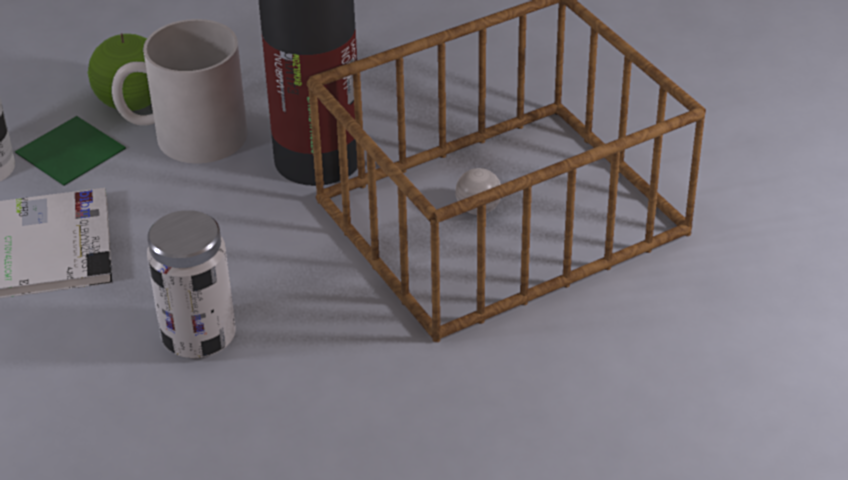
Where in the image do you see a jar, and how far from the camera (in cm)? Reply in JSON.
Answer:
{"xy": [190, 284], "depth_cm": 139.9}

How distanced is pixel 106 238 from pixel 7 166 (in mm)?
159

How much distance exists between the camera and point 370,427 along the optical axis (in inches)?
55.09

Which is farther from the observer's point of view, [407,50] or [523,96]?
[523,96]

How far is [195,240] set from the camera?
139.5cm

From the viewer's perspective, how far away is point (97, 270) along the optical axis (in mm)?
1533

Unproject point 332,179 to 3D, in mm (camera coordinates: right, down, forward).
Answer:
(-89, -59, 1637)

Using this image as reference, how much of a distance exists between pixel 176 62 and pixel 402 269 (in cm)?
36.9

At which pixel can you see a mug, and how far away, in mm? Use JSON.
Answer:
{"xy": [191, 99], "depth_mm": 1616}

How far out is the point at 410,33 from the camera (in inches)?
72.11

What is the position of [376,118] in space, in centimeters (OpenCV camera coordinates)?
(-4.9, -12.4, 171.8)

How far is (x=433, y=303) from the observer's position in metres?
1.44

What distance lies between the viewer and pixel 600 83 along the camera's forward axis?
1.76 meters

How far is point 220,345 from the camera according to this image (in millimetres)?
1458

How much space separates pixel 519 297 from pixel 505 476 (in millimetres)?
199

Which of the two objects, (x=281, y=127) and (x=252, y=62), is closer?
(x=281, y=127)

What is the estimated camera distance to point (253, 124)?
5.623ft

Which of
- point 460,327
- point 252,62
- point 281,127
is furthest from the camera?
point 252,62

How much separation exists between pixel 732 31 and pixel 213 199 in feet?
1.98
